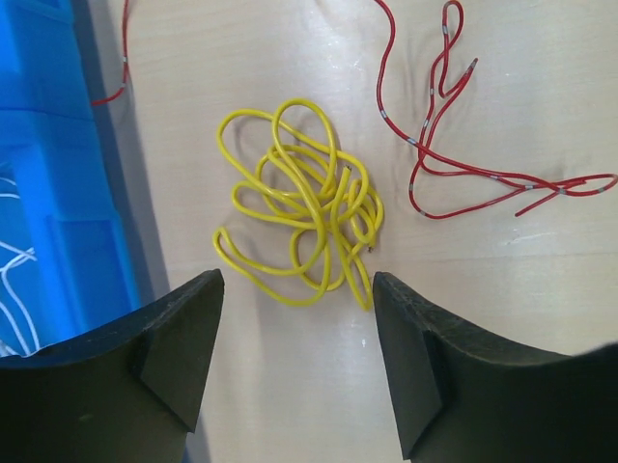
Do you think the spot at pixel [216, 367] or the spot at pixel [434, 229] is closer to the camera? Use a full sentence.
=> Comparing the spot at pixel [216, 367] with the spot at pixel [434, 229], the nearer to the camera is the spot at pixel [434, 229].
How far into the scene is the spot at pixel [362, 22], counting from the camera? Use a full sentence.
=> The spot at pixel [362, 22] appears at a camera distance of 15.8 centimetres.
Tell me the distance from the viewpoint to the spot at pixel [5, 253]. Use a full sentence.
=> The z-distance from the camera to the spot at pixel [5, 253] is 20.9 centimetres.
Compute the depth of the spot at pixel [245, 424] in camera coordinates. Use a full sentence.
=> The spot at pixel [245, 424] is at a depth of 20.3 centimetres.
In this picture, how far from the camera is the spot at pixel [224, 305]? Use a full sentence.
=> The spot at pixel [224, 305] sits 19.3 centimetres from the camera.
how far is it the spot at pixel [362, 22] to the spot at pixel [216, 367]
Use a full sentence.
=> The actual distance between the spot at pixel [362, 22] and the spot at pixel [216, 367] is close to 18.1 centimetres.
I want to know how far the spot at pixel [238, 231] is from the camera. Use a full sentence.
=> The spot at pixel [238, 231] is at a depth of 18.5 centimetres.
